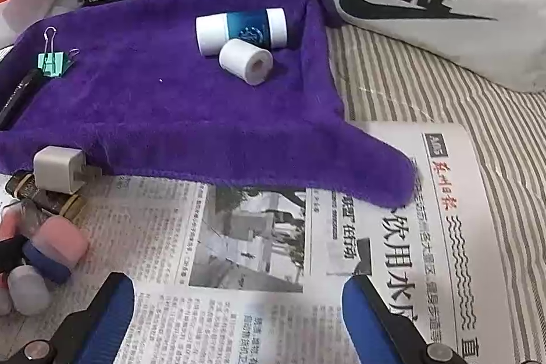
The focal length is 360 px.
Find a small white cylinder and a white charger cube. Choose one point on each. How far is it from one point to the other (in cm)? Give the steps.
Small white cylinder: pixel (252, 63), depth: about 25.5 cm
White charger cube: pixel (57, 167), depth: about 21.2 cm
Gap across the image: about 15.0 cm
Depth gap = 25.5 - 21.2 = 4.3 cm
Straight-line distance = sqrt(gap across the image^2 + depth gap^2) = sqrt(15.0^2 + 4.3^2) = 15.6 cm
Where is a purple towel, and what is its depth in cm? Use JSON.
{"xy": [142, 102], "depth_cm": 27.7}
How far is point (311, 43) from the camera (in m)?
0.25
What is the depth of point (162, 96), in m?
0.28
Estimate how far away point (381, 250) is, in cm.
18.1
